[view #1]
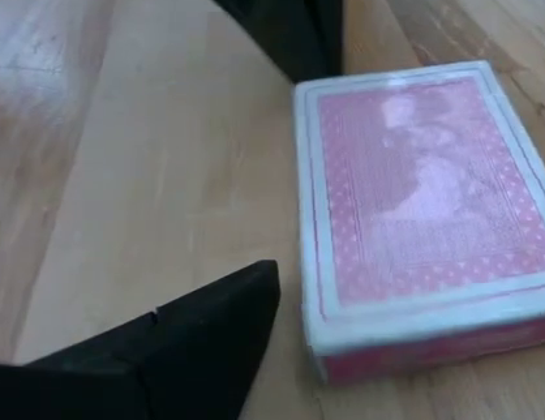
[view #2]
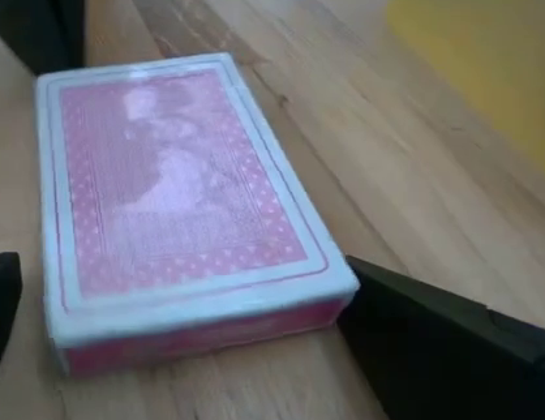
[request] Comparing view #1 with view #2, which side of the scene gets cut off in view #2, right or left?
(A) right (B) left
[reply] (B)
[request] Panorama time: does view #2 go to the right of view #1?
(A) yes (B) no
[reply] (A)
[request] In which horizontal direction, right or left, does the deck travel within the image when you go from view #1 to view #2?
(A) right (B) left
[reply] (B)
